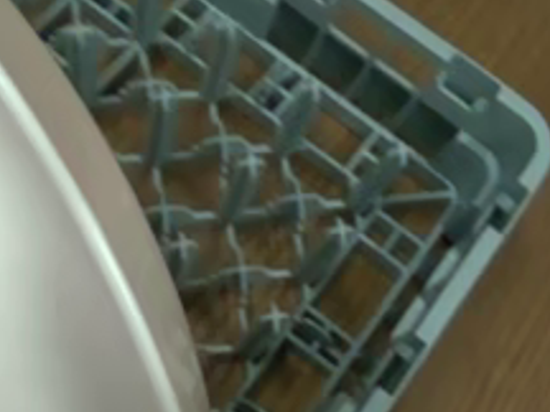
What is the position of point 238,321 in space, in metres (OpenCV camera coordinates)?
(-0.020, 0.061, 0.440)

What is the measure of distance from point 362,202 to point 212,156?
8.9 centimetres

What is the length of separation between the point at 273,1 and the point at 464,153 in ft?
0.441

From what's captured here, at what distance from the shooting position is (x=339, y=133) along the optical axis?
495 millimetres

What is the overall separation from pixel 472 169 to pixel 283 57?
0.127 metres

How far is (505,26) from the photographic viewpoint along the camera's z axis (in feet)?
1.817

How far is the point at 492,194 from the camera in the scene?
0.434m

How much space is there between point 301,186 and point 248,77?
0.247 feet

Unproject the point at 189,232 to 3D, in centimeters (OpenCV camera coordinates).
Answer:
(-4.8, 1.5, 45.3)

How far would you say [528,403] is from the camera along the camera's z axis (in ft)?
1.551

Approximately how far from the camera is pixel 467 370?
472 mm

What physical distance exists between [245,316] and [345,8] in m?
0.170

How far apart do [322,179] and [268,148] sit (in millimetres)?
36

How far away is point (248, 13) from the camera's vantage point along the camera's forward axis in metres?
0.483

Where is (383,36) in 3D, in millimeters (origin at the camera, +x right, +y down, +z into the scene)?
(55, -87, 431)

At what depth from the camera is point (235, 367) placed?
0.433 m

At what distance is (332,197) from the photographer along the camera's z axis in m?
0.479

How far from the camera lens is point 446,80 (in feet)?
1.418
